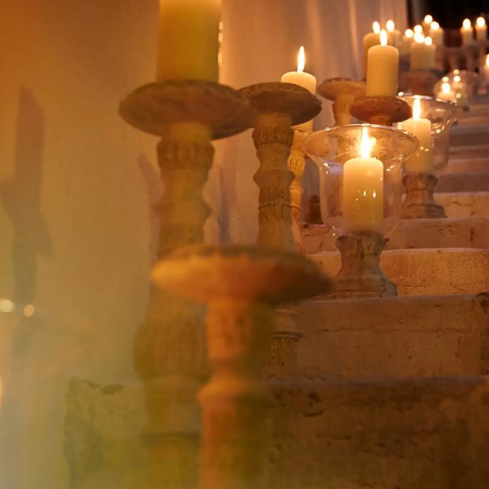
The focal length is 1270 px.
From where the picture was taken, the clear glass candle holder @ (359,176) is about 185.5 cm away.
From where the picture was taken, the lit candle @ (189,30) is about 136.3 cm away.
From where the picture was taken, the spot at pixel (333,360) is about 178.3 cm away.
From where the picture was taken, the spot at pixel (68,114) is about 161.0 cm away.
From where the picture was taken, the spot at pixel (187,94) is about 131.3 cm away.
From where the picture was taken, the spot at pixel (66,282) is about 157.4 cm away.
